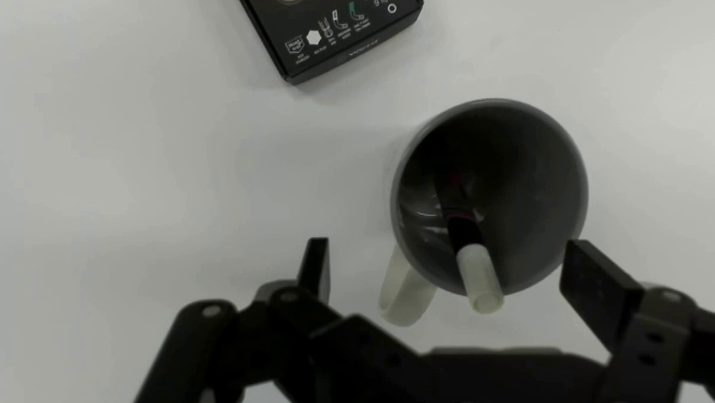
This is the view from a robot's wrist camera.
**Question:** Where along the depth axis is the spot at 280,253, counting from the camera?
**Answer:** about 31.1 cm

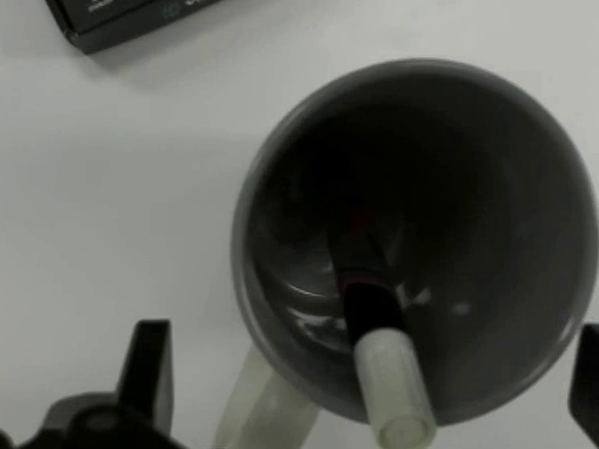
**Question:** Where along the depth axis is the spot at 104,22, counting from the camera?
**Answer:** about 25.2 cm

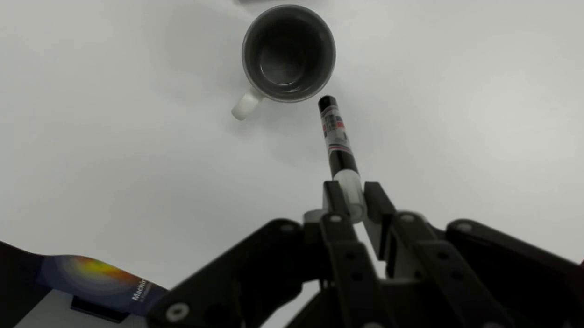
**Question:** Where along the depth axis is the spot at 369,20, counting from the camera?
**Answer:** about 42.6 cm

